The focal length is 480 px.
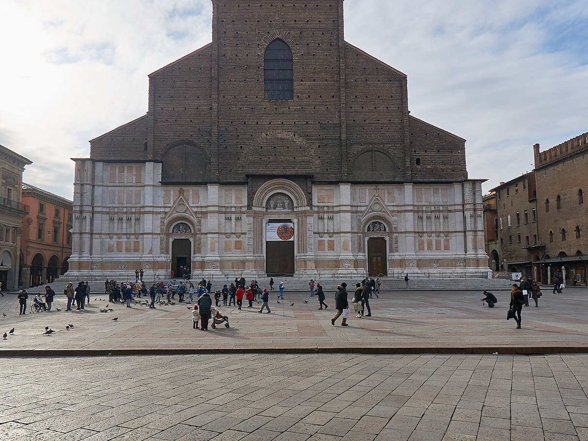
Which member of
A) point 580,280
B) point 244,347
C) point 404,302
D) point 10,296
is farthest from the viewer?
point 580,280

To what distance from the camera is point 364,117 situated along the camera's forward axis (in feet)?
141

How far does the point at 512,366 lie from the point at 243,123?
35.8 m

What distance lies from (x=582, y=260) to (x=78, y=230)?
153 ft

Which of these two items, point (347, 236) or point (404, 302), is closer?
point (404, 302)

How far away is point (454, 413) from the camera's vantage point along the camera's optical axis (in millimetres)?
5538

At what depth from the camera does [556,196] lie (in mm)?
53140

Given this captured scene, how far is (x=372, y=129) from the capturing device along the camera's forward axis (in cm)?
4277

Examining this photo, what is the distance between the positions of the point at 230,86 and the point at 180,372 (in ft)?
122

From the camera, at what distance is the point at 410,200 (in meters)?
41.7

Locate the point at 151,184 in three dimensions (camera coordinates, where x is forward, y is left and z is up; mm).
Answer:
(40220, 12095, 3064)

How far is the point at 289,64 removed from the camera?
43.4m

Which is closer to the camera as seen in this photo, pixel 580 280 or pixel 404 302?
pixel 404 302

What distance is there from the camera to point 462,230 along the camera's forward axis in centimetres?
4176

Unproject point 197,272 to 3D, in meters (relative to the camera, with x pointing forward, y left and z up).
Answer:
(39.40, 8.01, -4.30)

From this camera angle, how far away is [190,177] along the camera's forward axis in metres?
41.2

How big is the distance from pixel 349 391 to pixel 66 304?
75.5 feet

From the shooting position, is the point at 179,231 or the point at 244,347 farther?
the point at 179,231

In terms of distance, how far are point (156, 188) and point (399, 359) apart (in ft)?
112

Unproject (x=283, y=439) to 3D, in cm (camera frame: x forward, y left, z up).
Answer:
(458, 11, -211)

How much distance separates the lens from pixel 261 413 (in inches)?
216

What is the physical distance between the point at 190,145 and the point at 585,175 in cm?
3838

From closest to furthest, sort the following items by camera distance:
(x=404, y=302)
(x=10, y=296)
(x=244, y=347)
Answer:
(x=244, y=347), (x=404, y=302), (x=10, y=296)
